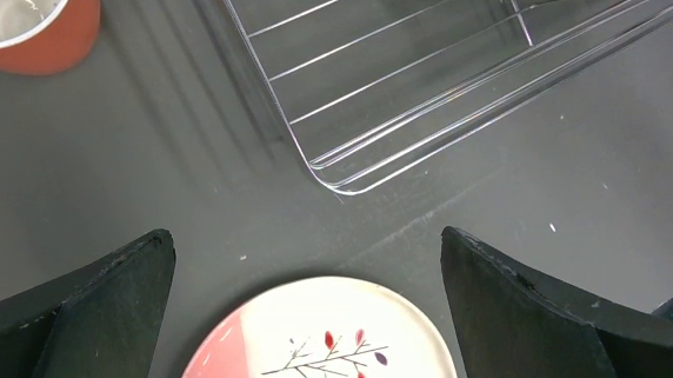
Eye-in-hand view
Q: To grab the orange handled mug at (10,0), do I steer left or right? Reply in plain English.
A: The side of the gripper that the orange handled mug at (10,0) is on is the left.
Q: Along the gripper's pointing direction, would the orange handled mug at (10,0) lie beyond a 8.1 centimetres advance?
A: yes
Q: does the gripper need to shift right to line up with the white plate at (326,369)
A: yes
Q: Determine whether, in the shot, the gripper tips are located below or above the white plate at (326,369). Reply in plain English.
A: The gripper tips appear above the white plate at (326,369) in the shot.
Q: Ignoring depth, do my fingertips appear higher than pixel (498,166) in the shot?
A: No.
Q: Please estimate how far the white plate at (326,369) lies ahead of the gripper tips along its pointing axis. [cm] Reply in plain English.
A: Ignoring sideways offset, the white plate at (326,369) is ahead of the fingertips along the approach axis by 2.5 centimetres.
